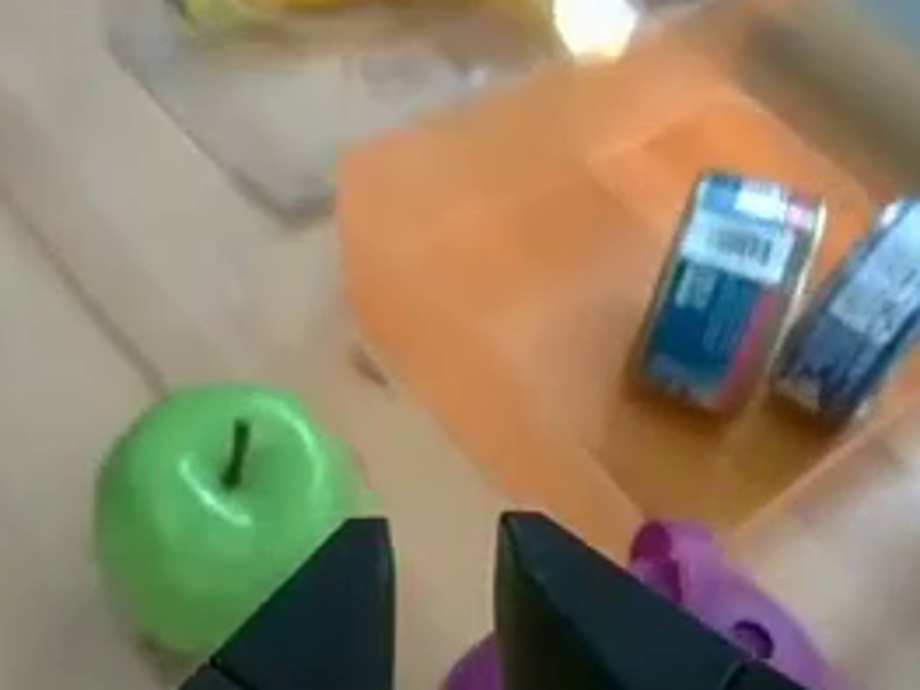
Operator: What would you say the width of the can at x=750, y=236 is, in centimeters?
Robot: 4.3 centimeters.
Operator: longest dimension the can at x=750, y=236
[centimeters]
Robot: 8.0 centimeters.
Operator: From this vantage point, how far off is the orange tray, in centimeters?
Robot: 48.3 centimeters.
